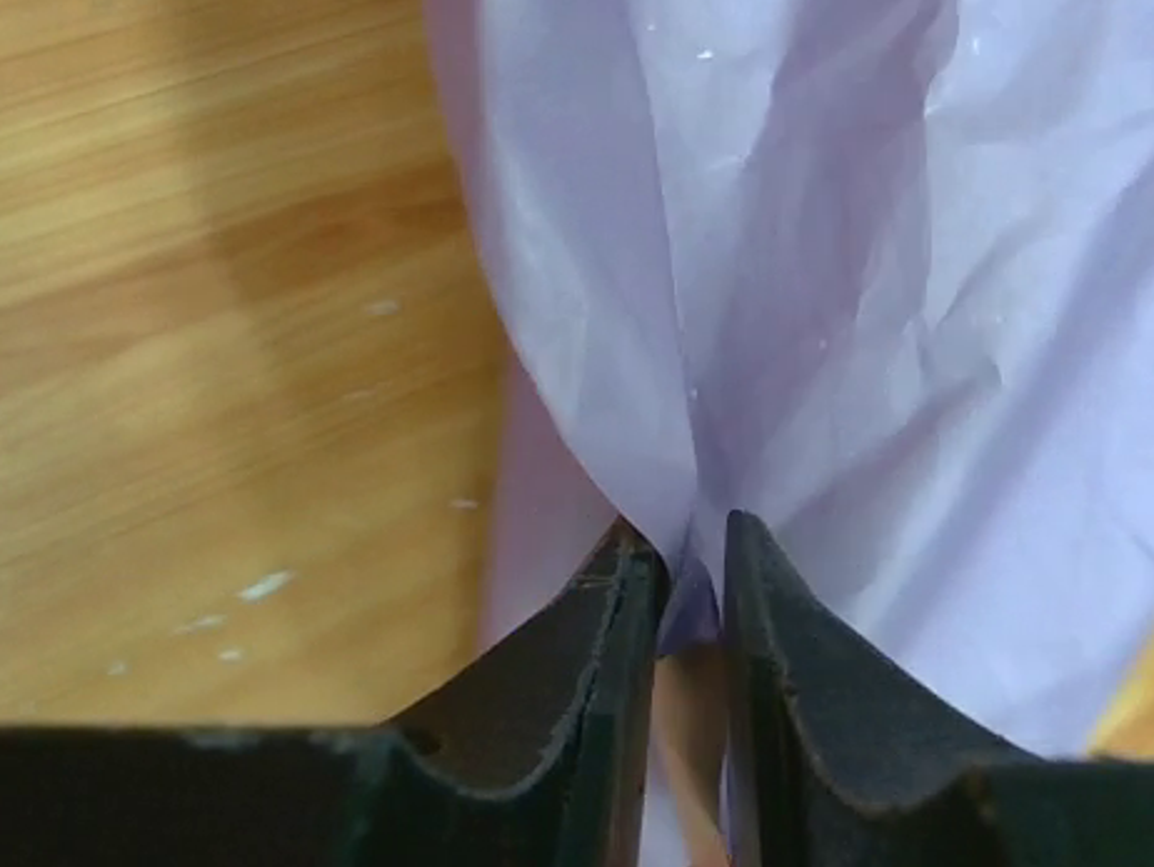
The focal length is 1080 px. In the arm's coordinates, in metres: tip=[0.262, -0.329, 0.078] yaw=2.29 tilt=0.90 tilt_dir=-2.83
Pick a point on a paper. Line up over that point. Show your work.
Paper: at (937, 76)
Spot straight below the gripper: (535, 466)
Error right in the picture ≈ 0.089 m
Error up in the picture ≈ 0.082 m
Picture right, in the arm's axes = (cos(yaw), sin(yaw)) = (cos(2.29), sin(2.29)) = (-0.659, 0.752)
Picture up, in the arm's axes = (-sin(yaw), cos(yaw)) = (-0.752, -0.659)
Move = error right * picture right + error up * picture up = 0.089 * (-0.659, 0.752) + 0.082 * (-0.752, -0.659) = (-0.120, 0.013) m
Goal = tip + move = (0.262, -0.329) + (-0.120, 0.013) = (0.142, -0.316) m
Distance to move = sqrt((-0.120)^2 + 0.013^2) = 0.121 m
Lined up before moving (within 0.02 m)? 0.121 >= 0.02, so no
